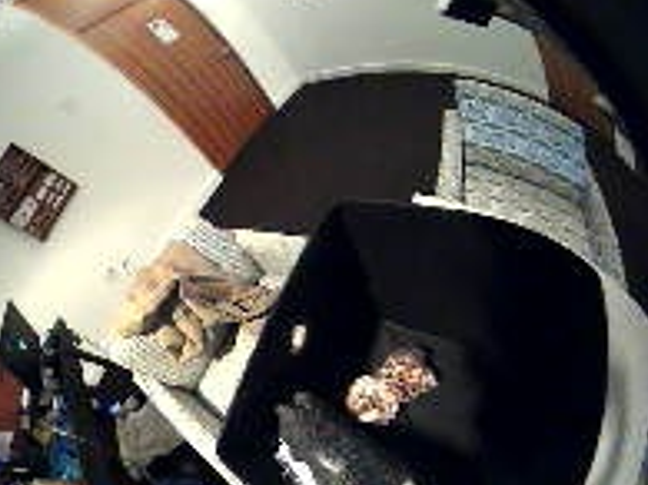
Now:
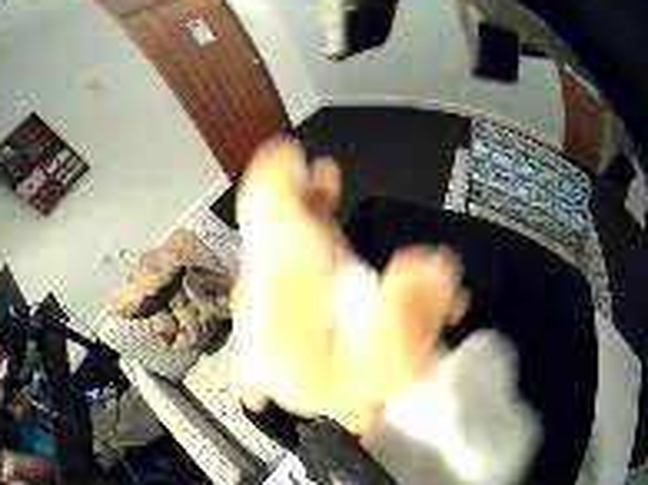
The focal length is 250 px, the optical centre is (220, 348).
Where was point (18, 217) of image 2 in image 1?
[15, 247]
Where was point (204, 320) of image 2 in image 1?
[209, 327]
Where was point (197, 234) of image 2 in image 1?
[190, 242]
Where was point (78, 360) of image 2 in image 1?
[96, 376]
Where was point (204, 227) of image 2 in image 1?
[196, 234]
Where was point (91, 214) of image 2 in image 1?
[88, 232]
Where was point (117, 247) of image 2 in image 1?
[119, 260]
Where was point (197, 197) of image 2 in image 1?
[191, 197]
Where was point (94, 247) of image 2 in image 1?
[94, 265]
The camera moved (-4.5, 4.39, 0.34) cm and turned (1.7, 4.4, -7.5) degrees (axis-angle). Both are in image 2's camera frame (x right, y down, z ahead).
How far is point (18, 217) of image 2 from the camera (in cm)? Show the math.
In image 1: (15, 247)
Lens distortion: too large to triangulate
Estimated depth ≈ 139.2 cm
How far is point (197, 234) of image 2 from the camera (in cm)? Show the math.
In image 1: (190, 242)
Lens distortion: too large to triangulate
Estimated depth ≈ 87.9 cm
